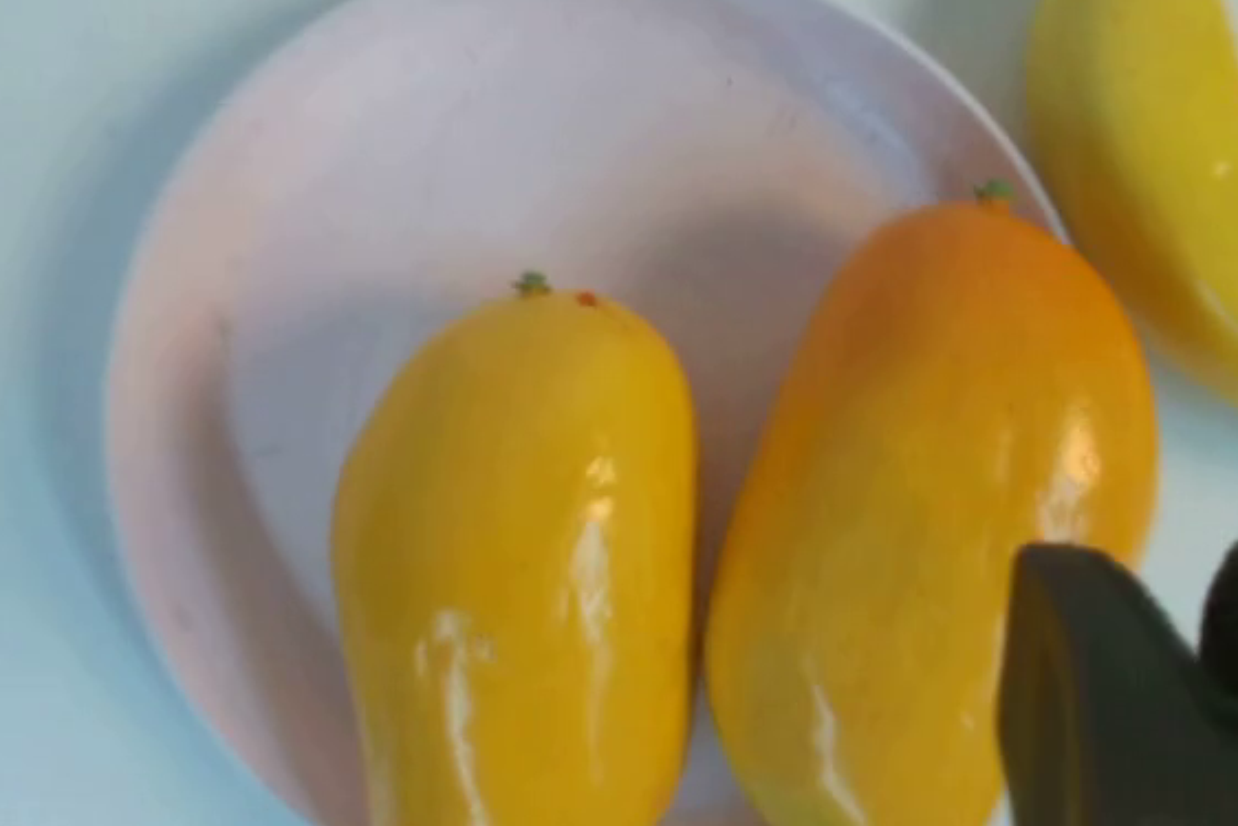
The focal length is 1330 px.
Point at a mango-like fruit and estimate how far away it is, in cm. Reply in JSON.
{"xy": [516, 509], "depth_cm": 21.0}
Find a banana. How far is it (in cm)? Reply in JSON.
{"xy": [1232, 256], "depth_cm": 21.9}
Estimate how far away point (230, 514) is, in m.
0.273
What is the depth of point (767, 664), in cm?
21.5
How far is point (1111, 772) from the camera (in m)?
0.074
